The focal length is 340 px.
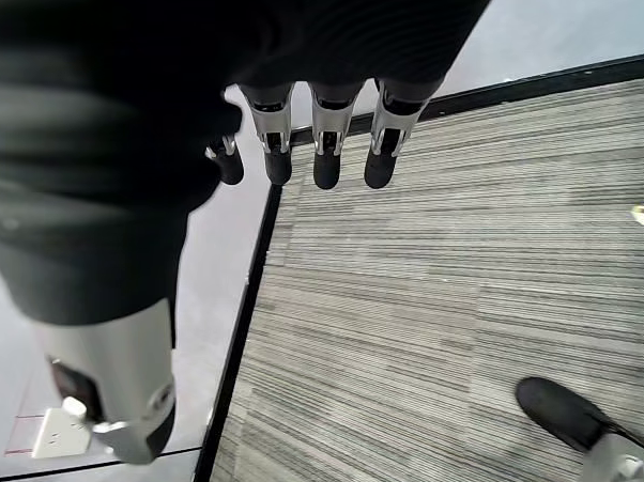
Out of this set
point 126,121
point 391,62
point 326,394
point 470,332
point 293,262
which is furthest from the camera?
point 293,262

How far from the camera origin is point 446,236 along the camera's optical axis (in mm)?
706

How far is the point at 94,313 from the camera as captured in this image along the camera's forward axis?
6.2cm

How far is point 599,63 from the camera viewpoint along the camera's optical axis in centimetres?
57.1

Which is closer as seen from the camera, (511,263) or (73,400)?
(73,400)

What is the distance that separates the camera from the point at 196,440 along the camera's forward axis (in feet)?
2.568

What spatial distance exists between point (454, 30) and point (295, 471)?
840 mm

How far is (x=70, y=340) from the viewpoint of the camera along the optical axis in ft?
0.203

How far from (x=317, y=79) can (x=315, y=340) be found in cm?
76.1

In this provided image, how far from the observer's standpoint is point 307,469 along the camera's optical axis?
696 millimetres

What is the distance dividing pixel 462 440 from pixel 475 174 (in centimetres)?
49.7

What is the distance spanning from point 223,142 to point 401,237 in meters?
0.652

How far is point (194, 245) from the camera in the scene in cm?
76.1

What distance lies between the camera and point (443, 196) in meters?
0.738

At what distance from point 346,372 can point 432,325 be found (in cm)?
21.2

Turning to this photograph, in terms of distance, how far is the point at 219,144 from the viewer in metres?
0.145

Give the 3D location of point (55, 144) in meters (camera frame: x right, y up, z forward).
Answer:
(-0.040, 0.014, 0.049)

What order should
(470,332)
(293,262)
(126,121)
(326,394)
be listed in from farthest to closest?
(293,262)
(326,394)
(470,332)
(126,121)

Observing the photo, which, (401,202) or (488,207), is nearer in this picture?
(488,207)

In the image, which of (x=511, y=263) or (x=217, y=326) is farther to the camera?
(x=217, y=326)

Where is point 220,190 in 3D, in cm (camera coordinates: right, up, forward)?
(-24.6, 12.1, 81.3)

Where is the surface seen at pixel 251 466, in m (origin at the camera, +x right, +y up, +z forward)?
(-0.168, -0.541, 0.775)

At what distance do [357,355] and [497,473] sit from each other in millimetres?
301
